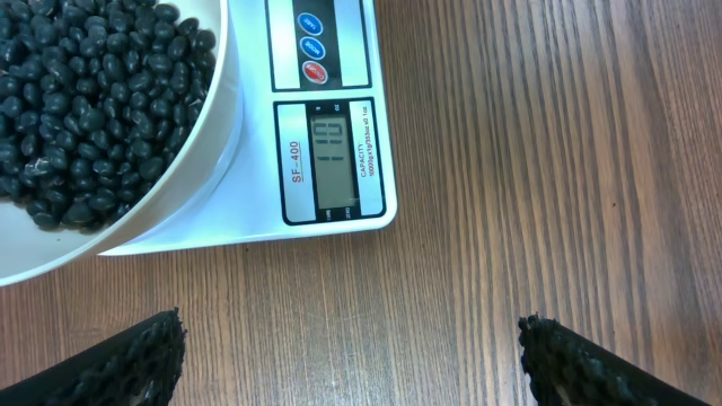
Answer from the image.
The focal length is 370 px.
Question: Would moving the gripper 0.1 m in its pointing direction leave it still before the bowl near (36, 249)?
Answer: no

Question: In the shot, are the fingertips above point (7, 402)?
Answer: Yes.

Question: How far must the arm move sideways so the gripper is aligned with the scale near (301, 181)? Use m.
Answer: I'd say 0.032 m left.

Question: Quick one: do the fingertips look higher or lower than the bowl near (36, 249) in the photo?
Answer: In the photo, the fingertips appear lower than the bowl near (36, 249).

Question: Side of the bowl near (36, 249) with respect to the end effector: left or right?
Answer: That's left.

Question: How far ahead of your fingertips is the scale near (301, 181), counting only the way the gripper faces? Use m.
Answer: Around 0.113 m forward.

